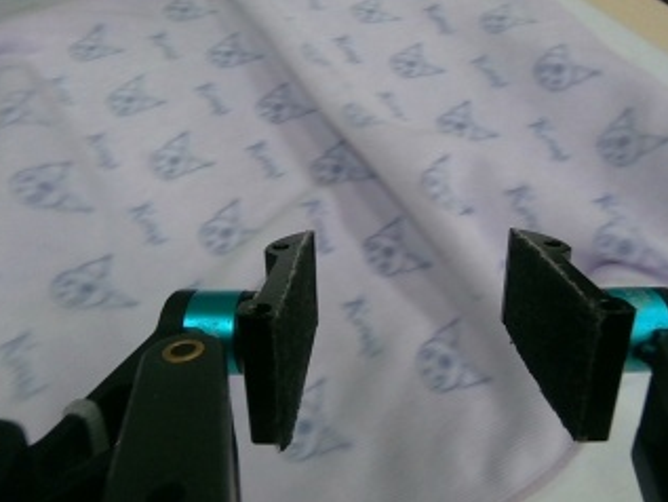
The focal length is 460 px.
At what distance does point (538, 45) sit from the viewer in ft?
0.873

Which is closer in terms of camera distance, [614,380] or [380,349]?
[614,380]

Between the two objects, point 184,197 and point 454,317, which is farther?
point 184,197

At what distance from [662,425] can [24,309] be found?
21.9 centimetres

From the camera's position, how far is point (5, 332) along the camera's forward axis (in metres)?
0.191

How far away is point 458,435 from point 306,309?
3.85 inches

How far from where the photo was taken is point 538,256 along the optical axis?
0.092 m

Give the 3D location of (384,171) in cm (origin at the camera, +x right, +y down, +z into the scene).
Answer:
(2.5, -3.8, 21.8)

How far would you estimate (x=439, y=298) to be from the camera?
7.65 inches

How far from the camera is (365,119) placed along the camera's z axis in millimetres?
236

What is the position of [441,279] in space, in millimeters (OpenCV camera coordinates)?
(47, 12, 198)

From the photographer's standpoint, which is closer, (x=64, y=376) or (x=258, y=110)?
(x=64, y=376)

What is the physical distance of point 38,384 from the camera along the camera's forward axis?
0.596 ft

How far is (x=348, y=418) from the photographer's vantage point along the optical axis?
0.173 metres

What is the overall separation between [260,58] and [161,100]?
0.193ft

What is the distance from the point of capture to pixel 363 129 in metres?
0.232

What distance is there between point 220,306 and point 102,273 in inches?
5.62
